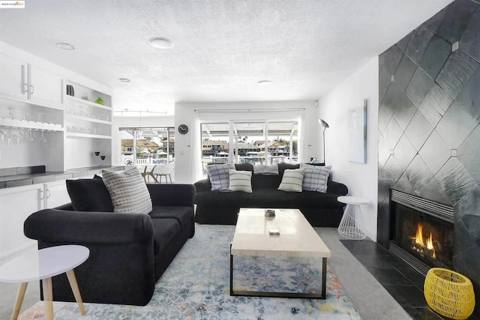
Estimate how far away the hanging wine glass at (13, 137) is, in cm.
296.9
